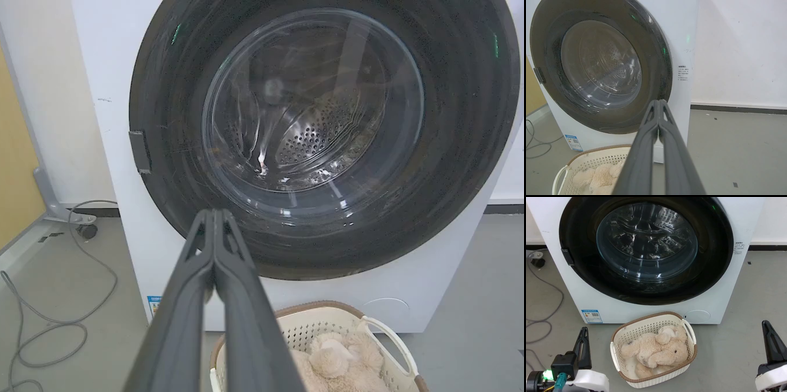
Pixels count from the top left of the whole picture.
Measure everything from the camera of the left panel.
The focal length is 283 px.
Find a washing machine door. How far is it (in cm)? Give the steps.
Position in the image: (461, 144)
Edge pixels: (131, 140), (506, 140)
Span in pixels = 506 - 131 = 375 px
True span: about 48.4 cm
Distance = focal length * true span / span in pixels = 283 * 48.4 / 375 = 36.5 cm
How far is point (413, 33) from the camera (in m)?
0.318
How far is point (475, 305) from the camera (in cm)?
67.4
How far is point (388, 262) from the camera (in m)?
0.459
